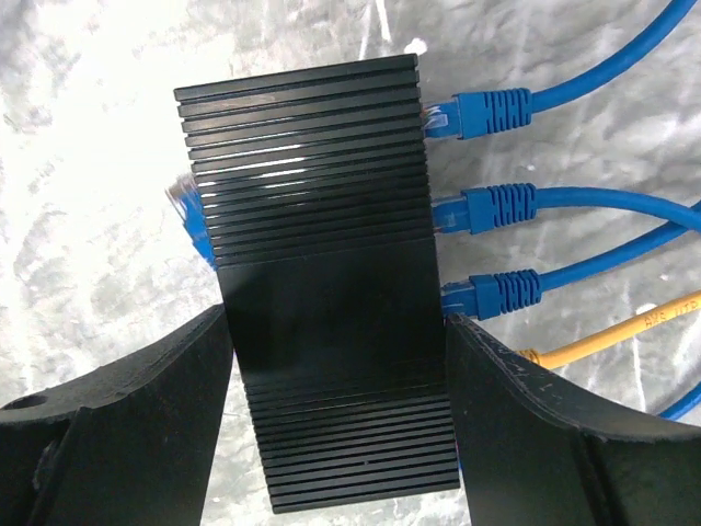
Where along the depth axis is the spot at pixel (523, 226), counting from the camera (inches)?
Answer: 7.2
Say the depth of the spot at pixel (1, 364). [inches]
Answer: 8.0
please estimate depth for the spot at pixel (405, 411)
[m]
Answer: 0.150
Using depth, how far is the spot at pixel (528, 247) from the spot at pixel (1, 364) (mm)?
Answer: 226
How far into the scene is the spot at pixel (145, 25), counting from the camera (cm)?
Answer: 15.9
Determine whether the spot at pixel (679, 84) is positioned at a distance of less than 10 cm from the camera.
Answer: No
